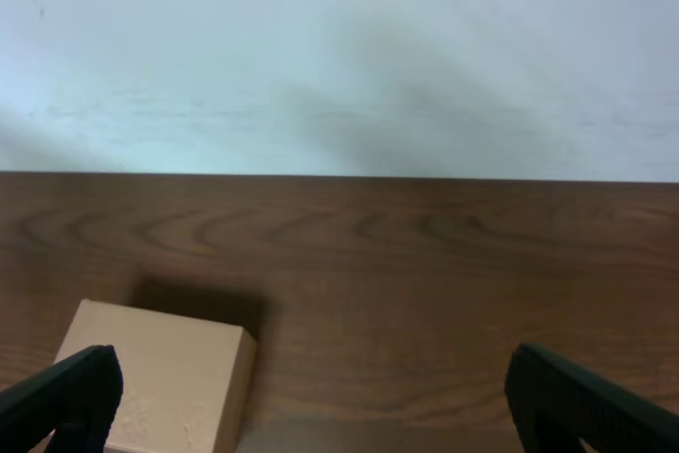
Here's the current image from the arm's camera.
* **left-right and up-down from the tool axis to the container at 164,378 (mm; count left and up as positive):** (+156, -254)
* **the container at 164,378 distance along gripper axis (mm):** 250
